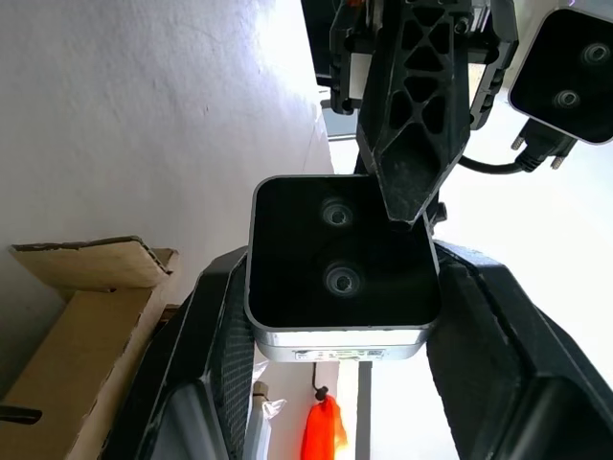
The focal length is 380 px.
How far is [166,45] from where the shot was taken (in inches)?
7.91

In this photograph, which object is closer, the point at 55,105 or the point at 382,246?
the point at 382,246

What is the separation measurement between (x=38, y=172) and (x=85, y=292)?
4.4cm

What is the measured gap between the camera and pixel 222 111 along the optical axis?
0.864 feet

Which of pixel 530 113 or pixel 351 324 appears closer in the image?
pixel 351 324

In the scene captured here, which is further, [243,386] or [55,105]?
[55,105]

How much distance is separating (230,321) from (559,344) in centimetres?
5.7

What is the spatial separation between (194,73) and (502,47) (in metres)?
0.174

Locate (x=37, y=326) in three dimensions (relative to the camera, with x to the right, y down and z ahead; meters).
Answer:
(-0.085, 0.031, 0.119)

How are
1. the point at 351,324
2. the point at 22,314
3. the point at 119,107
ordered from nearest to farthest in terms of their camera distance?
the point at 351,324, the point at 22,314, the point at 119,107

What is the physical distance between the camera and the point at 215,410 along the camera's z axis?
61 mm

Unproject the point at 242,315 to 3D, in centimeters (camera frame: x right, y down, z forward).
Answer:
(-1.3, 1.9, 8.4)

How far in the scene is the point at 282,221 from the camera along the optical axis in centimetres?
9.6

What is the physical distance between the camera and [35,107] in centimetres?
12.7

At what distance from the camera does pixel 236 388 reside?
74 millimetres

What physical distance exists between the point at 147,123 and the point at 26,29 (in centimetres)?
6.3

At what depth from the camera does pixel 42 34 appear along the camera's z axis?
13.0cm

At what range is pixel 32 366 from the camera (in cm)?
10.9

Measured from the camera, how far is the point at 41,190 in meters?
0.127

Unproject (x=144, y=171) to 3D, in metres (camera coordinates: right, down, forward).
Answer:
(-0.075, -0.027, 0.180)

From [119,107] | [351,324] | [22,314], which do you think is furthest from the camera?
[119,107]

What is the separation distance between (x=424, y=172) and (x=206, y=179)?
0.171 m

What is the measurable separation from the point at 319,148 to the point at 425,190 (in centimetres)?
49.0
